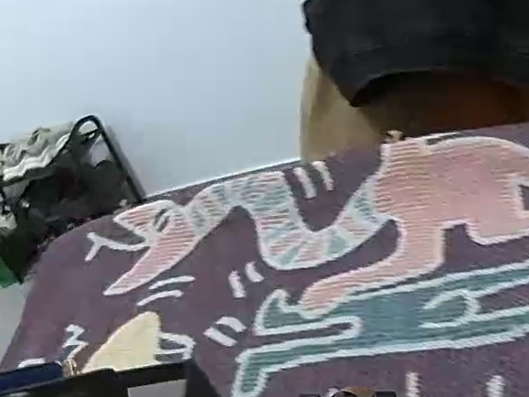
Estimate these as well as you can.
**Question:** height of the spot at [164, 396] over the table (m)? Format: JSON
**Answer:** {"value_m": 0.033}

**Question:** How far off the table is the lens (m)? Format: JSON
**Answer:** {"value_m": 0.262}

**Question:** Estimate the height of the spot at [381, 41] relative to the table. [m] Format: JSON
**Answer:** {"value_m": 0.064}

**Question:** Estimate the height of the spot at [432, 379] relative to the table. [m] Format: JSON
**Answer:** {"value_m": 0.000}

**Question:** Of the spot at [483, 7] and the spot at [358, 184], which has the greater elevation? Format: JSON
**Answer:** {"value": "spot at [483, 7]"}

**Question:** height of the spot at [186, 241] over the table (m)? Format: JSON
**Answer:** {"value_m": 0.000}

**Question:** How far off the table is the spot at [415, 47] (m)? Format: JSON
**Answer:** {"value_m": 0.053}

